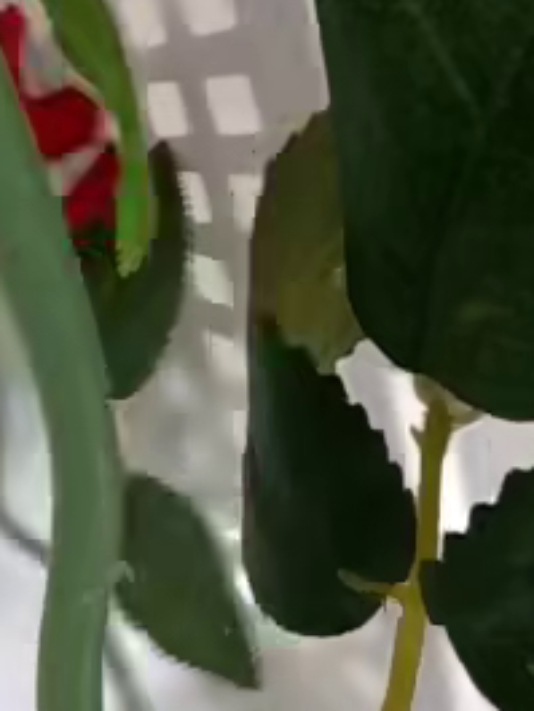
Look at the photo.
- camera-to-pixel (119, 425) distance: 325 mm
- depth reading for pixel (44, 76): 281 mm
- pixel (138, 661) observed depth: 345 mm
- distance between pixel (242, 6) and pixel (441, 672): 173 mm
